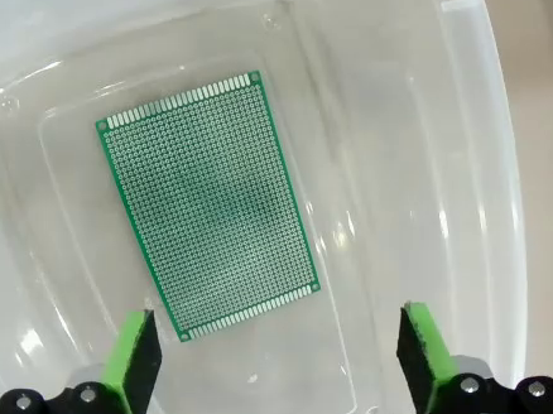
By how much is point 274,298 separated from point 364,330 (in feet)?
0.210

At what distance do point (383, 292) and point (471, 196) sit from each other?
0.116 m

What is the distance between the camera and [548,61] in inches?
10.09

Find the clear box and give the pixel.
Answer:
(481, 94)

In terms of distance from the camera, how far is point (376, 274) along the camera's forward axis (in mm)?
255

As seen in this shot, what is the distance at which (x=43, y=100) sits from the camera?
0.604 ft

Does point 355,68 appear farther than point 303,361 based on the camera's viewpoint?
No

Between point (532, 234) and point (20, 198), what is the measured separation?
316 millimetres

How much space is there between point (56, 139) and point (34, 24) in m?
0.054

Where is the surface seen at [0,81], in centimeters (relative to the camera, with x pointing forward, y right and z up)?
(17.5, -12.6, 5.5)

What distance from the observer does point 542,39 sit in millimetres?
251

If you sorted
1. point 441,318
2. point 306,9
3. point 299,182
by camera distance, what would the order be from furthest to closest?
point 441,318 > point 299,182 > point 306,9

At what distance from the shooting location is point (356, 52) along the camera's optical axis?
0.710ft

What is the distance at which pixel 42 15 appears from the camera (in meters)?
0.168

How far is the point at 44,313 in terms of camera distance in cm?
20.8

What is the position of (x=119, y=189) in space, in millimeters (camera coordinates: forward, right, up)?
(203, -73, 7)

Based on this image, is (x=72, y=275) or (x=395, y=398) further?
(x=395, y=398)

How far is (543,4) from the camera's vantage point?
0.245 meters
